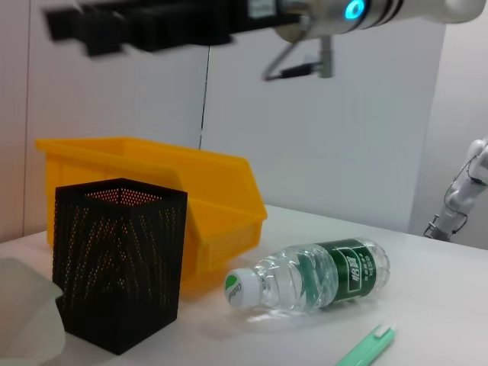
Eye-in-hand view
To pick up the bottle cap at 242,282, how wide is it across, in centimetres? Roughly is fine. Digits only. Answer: 3
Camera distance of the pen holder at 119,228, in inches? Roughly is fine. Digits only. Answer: 13
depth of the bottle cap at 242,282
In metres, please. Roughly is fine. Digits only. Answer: 0.39
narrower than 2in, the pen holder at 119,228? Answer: No
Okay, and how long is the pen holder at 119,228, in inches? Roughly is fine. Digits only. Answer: 6
